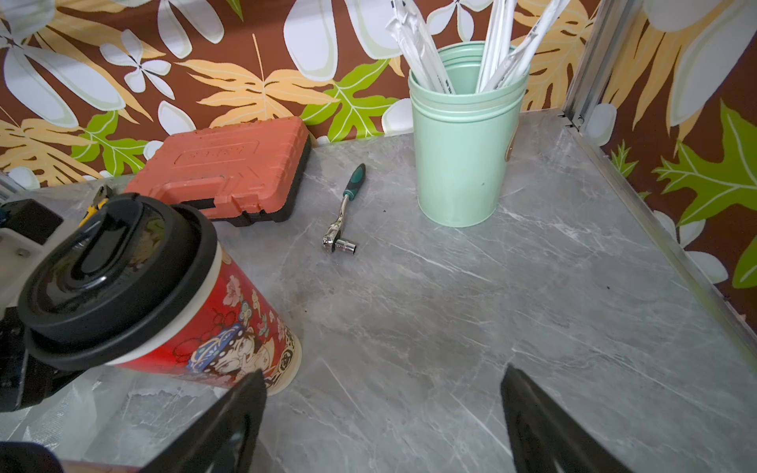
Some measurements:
horizontal and vertical fingertip correction for the green cup at [463, 125] (metres): right 0.074; up 0.065
the orange toolbox at [232, 170] L-R distance from jaws (metres): left 0.215
the green cup at [463, 125] approach depth from fingertips (metres): 0.188
